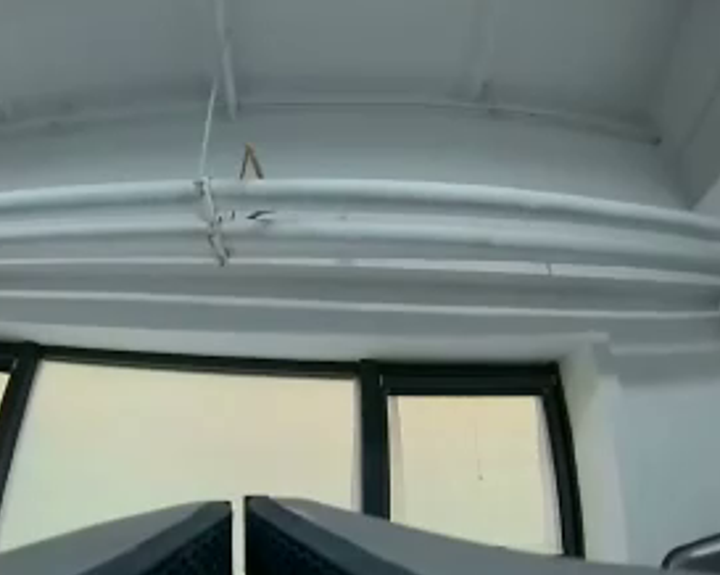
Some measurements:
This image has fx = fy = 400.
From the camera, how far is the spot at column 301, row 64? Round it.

208 cm

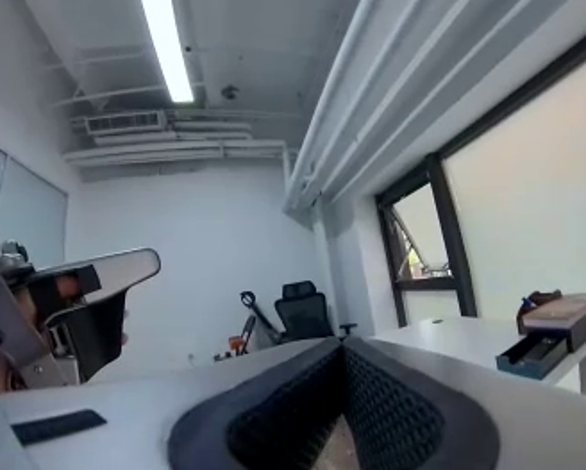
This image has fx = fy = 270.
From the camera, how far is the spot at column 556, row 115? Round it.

79 cm

